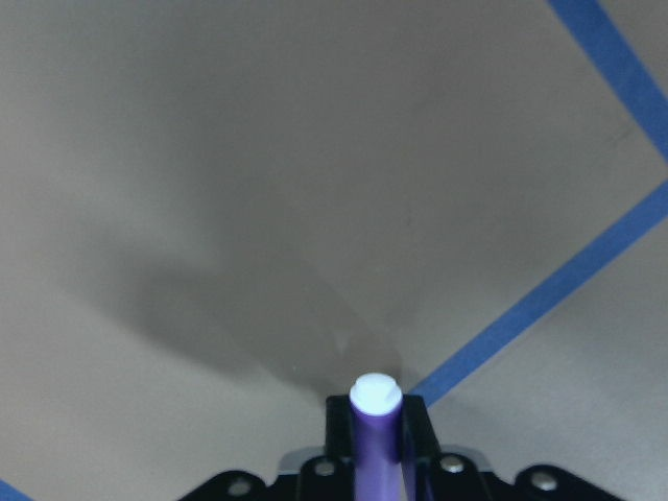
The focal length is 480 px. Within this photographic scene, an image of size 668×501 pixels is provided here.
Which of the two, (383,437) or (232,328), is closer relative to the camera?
(383,437)

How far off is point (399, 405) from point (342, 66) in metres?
0.100

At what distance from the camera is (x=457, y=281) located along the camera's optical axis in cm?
15.4

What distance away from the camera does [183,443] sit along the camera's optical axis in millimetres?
170

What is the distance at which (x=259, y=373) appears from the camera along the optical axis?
6.38 inches

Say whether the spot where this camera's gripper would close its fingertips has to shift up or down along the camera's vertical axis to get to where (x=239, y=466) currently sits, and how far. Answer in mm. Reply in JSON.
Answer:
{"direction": "down", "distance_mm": 19}

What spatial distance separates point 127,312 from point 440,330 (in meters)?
0.101

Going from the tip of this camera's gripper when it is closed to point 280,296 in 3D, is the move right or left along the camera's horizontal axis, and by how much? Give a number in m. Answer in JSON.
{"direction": "left", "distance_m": 0.030}

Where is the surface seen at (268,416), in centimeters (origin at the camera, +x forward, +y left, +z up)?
(16.8, 2.4, -5.7)

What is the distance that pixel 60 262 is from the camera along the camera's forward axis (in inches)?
5.79

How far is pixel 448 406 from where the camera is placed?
0.169m

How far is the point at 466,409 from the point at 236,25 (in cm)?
14.2

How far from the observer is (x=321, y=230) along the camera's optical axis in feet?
0.481

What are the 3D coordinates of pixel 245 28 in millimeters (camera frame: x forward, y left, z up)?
(128, 24, 59)

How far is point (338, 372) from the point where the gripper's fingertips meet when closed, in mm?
21

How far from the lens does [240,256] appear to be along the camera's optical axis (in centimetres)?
14.9

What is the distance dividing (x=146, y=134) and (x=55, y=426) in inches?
4.21

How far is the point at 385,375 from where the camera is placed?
0.538ft

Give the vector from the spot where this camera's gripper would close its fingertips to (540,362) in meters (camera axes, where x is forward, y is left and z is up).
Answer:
(0.005, -0.057, 0.020)

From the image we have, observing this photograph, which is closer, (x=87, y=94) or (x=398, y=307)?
(x=87, y=94)

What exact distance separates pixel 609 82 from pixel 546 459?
5.18 inches

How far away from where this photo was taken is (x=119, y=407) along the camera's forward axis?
164mm

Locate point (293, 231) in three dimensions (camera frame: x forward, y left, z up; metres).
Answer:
(0.147, 0.013, 0.006)

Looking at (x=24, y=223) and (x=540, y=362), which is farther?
(x=540, y=362)

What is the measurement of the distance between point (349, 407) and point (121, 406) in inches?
3.09
